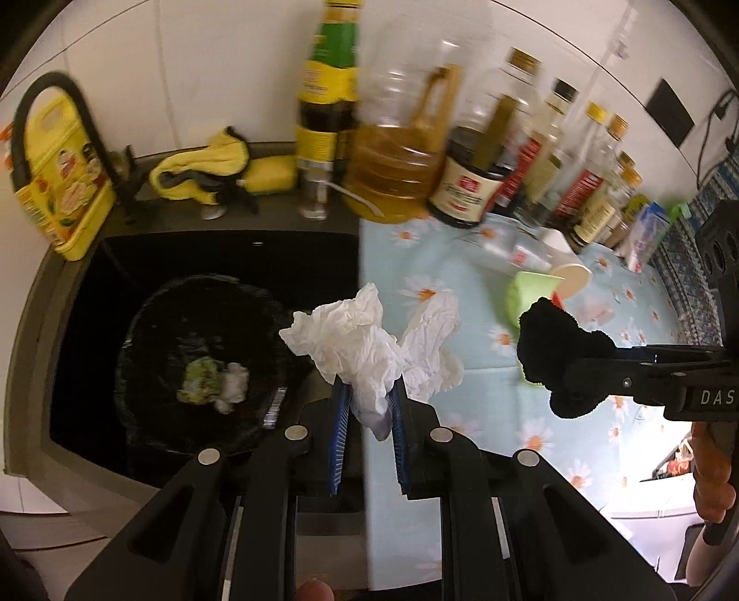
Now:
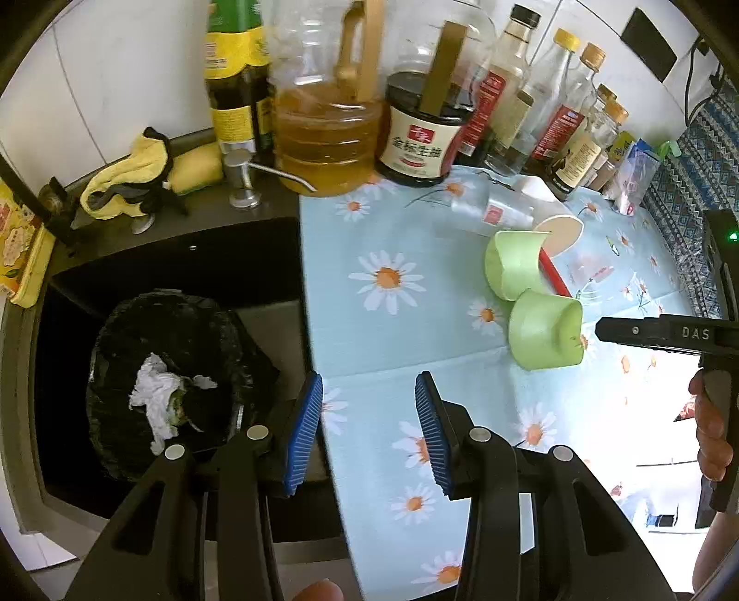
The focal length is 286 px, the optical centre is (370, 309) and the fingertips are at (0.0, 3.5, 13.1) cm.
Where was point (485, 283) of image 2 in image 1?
[505, 313]
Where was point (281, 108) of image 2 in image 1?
[361, 141]
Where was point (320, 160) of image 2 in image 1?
[385, 192]
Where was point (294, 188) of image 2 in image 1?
[357, 211]
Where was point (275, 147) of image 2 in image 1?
[347, 173]
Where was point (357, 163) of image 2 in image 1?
[413, 200]
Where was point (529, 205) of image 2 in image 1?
[548, 254]
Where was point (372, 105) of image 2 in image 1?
[437, 155]
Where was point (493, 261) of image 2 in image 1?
[514, 296]
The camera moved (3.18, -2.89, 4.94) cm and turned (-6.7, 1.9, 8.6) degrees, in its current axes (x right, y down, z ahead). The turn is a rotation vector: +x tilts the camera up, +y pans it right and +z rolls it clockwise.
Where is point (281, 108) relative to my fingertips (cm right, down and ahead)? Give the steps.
Same point in image 1: (361, 141)
Lens distortion: too large to triangulate
Depth by eye ≈ 19.4 cm
Right of the camera ≈ -7.7 cm
Down from the camera ≈ -17.4 cm
From the fingertips = (right, down, depth) - fingertips = (-7.7, -17.4, 19.4) - (0.0, 3.5, 13.1) = (-7.7, -20.9, 6.3) cm
Between the fingers? no
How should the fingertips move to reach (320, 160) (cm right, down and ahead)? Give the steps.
Same point in image 1: (385, 192)
Lens distortion: too large to triangulate
Depth by eye ≈ 24.0 cm
Right of the camera ≈ -4.8 cm
Down from the camera ≈ -14.0 cm
From the fingertips = (right, down, depth) - fingertips = (-4.8, -14.0, 24.0) - (0.0, 3.5, 13.1) = (-4.8, -17.5, 10.9) cm
Between the fingers? no
